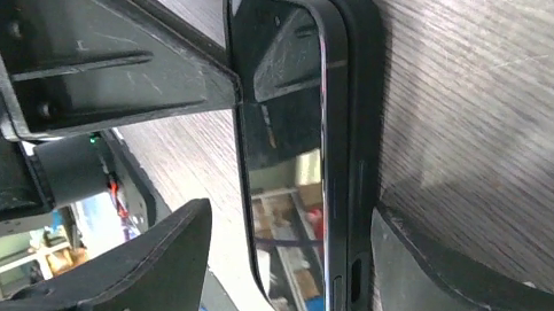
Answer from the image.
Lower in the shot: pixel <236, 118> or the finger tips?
the finger tips
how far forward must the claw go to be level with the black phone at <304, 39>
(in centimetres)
2.6
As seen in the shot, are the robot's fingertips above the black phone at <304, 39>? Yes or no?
no
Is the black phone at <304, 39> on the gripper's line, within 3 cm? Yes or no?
no
